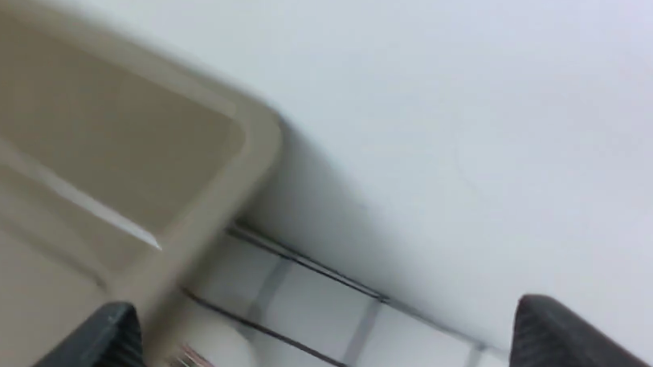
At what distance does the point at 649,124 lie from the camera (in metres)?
0.21

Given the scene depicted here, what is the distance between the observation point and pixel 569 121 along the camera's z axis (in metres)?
0.23

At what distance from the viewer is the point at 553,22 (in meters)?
0.21

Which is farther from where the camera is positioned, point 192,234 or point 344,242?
point 344,242

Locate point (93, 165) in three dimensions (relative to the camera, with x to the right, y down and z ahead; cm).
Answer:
(-11.9, -0.9, 36.7)

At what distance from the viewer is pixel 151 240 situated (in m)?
0.36

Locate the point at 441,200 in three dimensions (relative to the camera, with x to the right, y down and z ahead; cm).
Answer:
(4.5, 0.7, 28.5)

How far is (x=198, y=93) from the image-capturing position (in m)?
0.30

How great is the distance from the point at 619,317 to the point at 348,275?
0.409 feet

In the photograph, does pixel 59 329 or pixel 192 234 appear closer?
pixel 192 234

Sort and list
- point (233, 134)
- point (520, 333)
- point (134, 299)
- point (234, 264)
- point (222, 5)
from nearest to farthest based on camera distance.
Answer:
point (520, 333) → point (134, 299) → point (222, 5) → point (233, 134) → point (234, 264)

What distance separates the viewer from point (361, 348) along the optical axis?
0.33 m

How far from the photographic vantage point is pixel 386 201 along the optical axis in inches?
11.93

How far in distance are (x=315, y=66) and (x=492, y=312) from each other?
133 mm

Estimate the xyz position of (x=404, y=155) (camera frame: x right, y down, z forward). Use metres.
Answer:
(0.030, -0.011, 0.278)

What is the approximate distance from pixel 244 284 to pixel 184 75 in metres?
0.11

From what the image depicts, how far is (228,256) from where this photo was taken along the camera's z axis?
1.176 ft

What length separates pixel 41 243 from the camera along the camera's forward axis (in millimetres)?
360

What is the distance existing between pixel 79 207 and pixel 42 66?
0.251 ft

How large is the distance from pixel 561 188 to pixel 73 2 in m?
0.23

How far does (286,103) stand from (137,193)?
0.11 meters

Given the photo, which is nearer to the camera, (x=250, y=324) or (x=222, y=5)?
(x=222, y=5)

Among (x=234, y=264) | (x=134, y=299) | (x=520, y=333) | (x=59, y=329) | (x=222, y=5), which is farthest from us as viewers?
(x=234, y=264)
